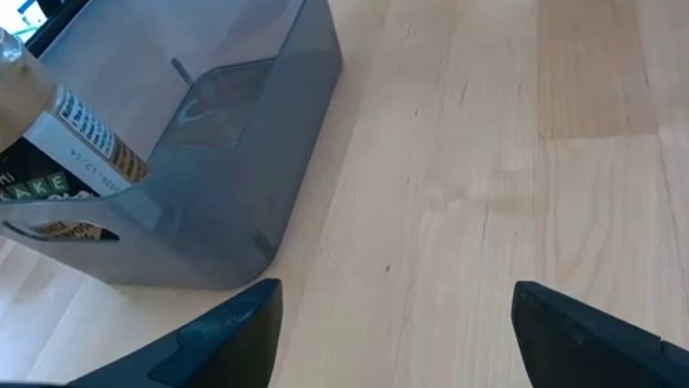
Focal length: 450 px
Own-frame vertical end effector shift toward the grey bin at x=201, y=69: Up
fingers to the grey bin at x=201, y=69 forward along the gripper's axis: 24.8 cm
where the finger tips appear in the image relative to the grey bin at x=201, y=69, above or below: Below
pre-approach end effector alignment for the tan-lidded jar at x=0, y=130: Left: 13.6 cm, then up: 3.3 cm
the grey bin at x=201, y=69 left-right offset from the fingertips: Left: 11.6 cm
